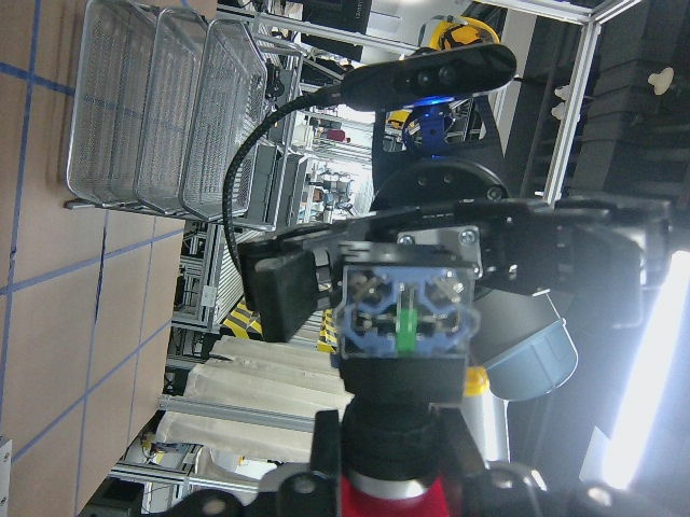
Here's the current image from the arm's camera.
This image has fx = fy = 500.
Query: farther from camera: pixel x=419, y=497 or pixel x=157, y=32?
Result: Pixel x=157, y=32.
